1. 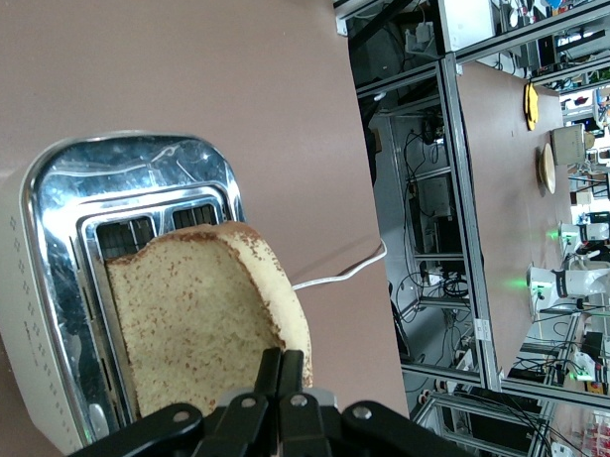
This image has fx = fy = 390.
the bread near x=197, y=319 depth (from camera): 193 millimetres
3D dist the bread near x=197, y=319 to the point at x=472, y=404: 2530 millimetres
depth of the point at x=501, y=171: 1530 millimetres
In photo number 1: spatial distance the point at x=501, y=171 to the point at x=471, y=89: 386 millimetres
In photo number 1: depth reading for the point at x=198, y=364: 196 millimetres
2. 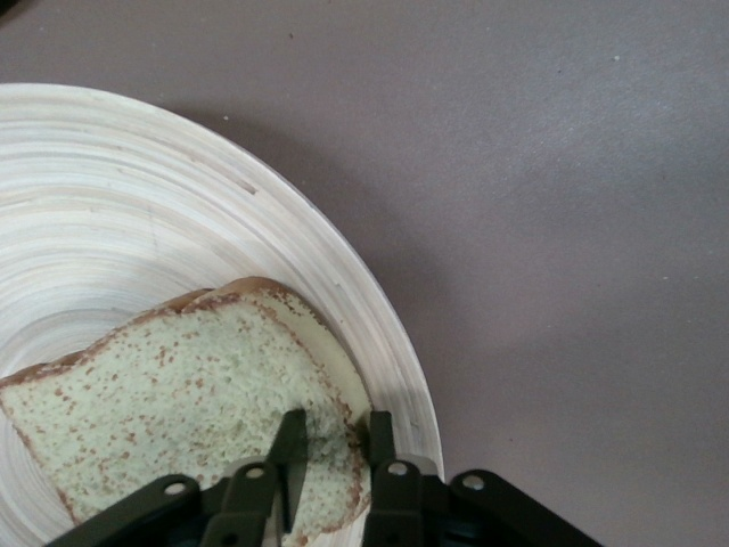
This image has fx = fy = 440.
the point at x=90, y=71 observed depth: 194 millimetres
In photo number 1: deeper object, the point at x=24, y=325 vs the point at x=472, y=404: the point at x=472, y=404
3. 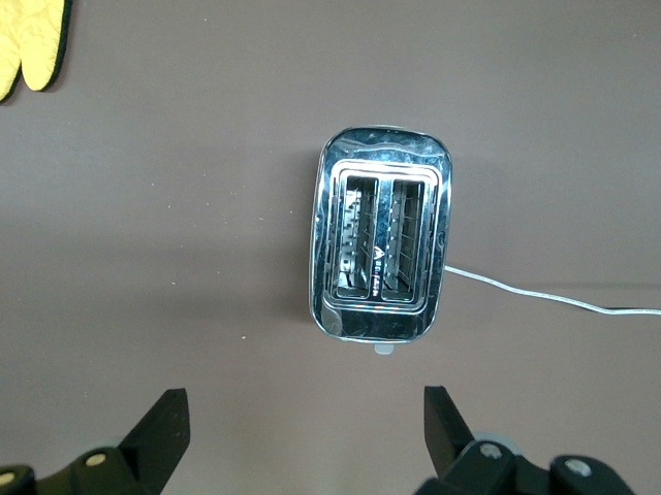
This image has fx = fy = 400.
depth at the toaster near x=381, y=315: 460 millimetres
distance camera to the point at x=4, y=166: 611 millimetres
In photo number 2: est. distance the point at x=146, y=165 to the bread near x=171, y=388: 82 millimetres
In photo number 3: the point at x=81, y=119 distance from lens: 605 millimetres
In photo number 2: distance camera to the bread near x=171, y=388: 163 millimetres
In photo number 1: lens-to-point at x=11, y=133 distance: 350 millimetres
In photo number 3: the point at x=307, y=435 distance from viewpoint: 670 millimetres
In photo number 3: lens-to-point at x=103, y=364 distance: 651 millimetres
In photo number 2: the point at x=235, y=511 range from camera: 98 millimetres
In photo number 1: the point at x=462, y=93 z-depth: 1255 millimetres
